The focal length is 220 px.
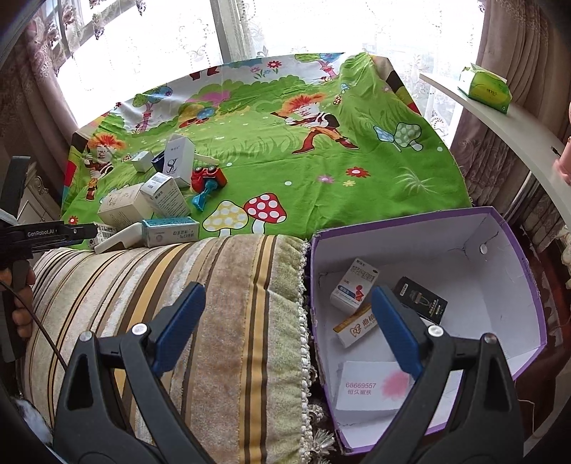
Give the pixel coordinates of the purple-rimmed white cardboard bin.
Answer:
[499,257]

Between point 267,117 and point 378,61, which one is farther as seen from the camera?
point 267,117

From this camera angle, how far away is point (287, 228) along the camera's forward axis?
0.27 metres

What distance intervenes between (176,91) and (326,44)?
51.8 cm

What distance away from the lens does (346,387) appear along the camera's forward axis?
196 mm

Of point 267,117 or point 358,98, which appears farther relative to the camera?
point 267,117

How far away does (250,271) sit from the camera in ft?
0.55

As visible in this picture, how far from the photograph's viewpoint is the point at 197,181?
0.31 m

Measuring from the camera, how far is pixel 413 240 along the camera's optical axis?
0.904 ft

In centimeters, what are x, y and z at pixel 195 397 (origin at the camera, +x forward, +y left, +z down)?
(8.4, 5.2, 9.8)

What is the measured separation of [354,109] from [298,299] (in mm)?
371

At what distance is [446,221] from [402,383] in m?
0.22

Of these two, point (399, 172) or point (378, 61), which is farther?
point (378, 61)

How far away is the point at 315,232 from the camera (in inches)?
9.65

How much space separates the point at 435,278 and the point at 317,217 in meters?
0.23

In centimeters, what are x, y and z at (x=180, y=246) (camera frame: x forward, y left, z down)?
(19.7, 10.7, 2.4)

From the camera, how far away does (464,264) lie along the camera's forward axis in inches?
11.66

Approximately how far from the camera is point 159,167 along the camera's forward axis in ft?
1.27
